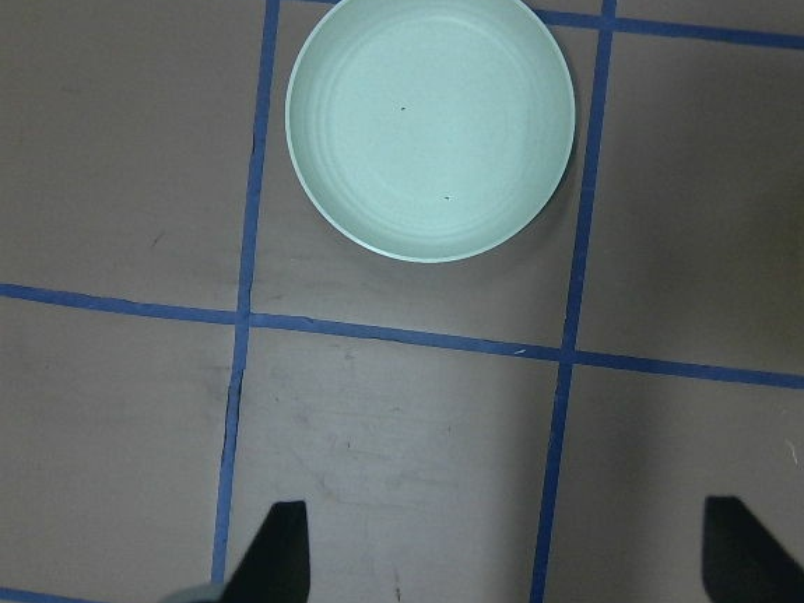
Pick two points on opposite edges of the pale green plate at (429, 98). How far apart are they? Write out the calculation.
Real size ≈ 20.1 cm
Edges: (285, 115), (573, 115)
Size in pixels = 573 - 285 = 288 px
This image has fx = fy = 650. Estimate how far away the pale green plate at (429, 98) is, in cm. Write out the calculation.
Distance from the camera = focal length × real size / size in pixels = 650 × 20.1 / 288 = 45.4 cm
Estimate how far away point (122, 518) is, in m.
0.495
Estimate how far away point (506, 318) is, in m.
0.474
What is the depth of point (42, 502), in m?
0.498
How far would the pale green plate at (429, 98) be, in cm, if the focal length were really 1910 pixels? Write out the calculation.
Distance from the camera = focal length × real size / size in pixels = 1910 × 20.1 / 288 = 133.3 cm
